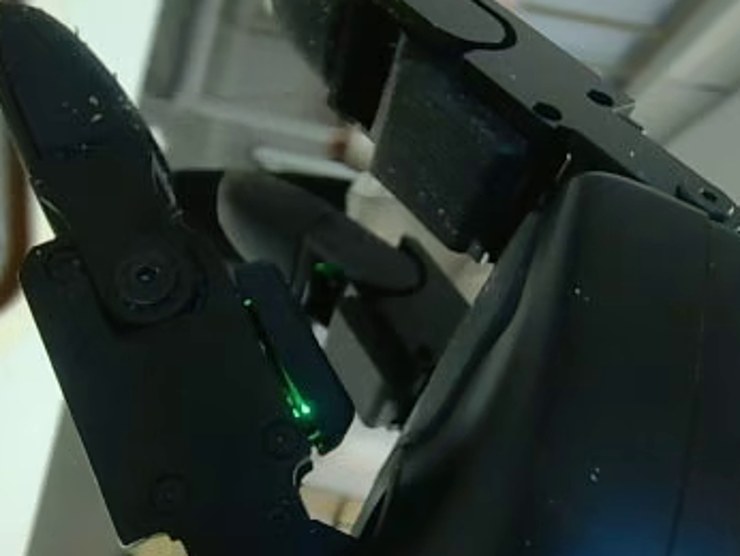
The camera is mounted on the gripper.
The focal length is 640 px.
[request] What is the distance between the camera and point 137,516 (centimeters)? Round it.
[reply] 7cm
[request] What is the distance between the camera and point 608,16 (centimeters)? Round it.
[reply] 331cm
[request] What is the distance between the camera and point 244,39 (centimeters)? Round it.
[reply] 235cm
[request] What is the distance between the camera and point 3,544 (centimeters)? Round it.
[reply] 49cm
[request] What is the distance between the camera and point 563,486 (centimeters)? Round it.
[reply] 5cm
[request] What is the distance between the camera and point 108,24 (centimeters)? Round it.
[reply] 47cm
